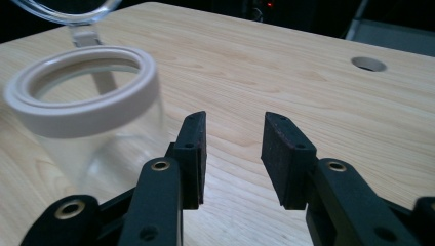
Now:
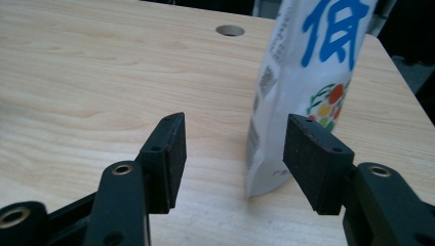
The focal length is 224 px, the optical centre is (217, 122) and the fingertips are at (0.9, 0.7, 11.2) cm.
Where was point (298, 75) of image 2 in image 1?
out of view
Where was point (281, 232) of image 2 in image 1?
out of view
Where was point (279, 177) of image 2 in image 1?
out of view
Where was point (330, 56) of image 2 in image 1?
out of view
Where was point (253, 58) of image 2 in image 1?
[409, 102]
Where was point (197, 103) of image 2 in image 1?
[360, 150]
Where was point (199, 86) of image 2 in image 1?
[356, 129]
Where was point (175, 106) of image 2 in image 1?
[334, 149]
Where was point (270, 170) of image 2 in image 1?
out of view
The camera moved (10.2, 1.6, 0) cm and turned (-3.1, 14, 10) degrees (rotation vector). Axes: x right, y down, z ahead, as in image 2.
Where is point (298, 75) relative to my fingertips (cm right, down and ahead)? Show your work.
Match in image 1: out of view, so can't triangulate
Estimated depth ≈ 12.3 cm
Right of the camera = (x - centre x) × depth / focal length = (298 - 217) × 12.3 / 224 = 4.4 cm
Down from the camera = (y - centre y) × depth / focal length = (75 - 122) × 12.3 / 224 = -2.6 cm
From the fingertips = (right, down, depth) - fingertips = (4.4, -2.6, 12.3) - (0.9, 0.7, 11.2) = (3.5, -3.3, 1.1) cm
Between the fingers? no
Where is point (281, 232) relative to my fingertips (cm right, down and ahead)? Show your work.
Match in image 1: out of view, so can't triangulate
Estimated depth ≈ 14.5 cm
Right of the camera = (x - centre x) × depth / focal length = (281 - 217) × 14.5 / 224 = 4.1 cm
Down from the camera = (y - centre y) × depth / focal length = (232 - 122) × 14.5 / 224 = 7.1 cm
From the fingertips = (right, down, depth) - fingertips = (4.1, 7.1, 14.5) - (0.9, 0.7, 11.2) = (3.2, 6.4, 3.3) cm
Between the fingers? no
